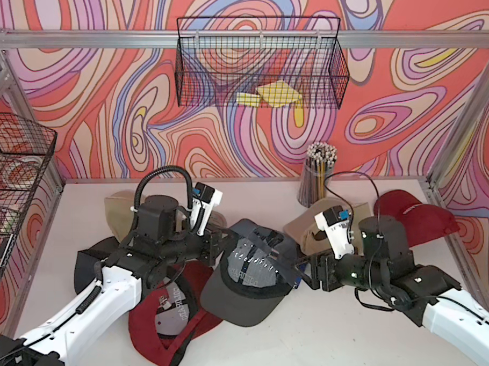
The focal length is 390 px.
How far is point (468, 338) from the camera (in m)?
0.502
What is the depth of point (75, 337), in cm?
47.5
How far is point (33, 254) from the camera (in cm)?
111.6
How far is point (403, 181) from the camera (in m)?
1.251
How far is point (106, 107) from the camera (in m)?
1.075
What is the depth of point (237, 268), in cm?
93.1
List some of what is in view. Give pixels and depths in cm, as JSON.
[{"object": "pencil cup with pencils", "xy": [318, 168], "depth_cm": 104.6}, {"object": "yellow sticky notes", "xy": [276, 93], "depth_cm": 92.3}]
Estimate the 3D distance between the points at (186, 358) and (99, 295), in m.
0.408
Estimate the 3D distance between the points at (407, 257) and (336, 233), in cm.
13.6
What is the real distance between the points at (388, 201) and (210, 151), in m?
0.557
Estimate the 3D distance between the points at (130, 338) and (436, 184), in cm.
103.6
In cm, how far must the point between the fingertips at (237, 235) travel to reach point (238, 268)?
15.0
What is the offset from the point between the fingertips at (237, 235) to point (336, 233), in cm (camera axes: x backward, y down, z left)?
8.8, -0.8, -17.8
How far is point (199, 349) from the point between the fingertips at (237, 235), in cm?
28.6
